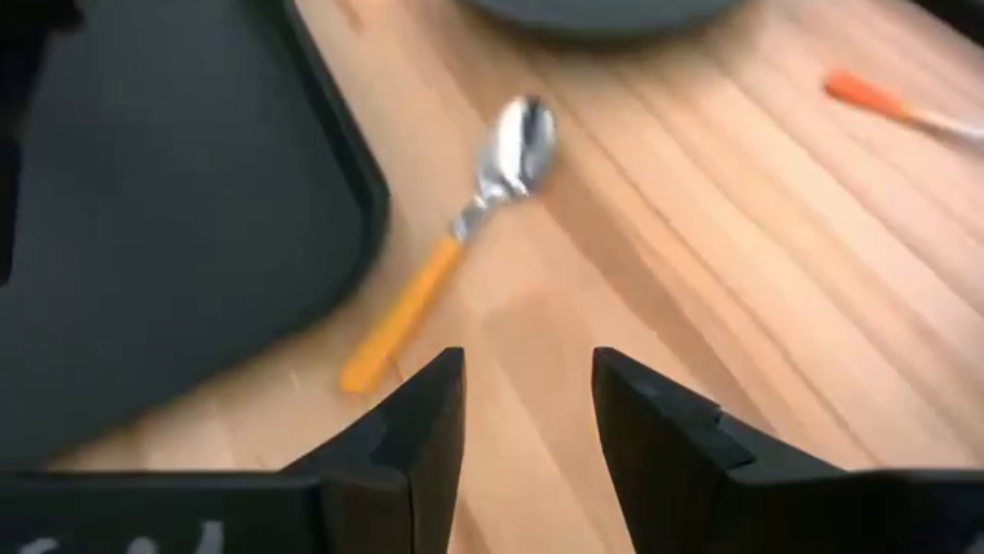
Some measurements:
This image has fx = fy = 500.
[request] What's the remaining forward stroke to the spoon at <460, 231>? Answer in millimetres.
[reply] Close to 176 millimetres.
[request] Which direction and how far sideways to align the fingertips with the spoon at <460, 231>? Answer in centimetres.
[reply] Looks like 2.6 centimetres left.
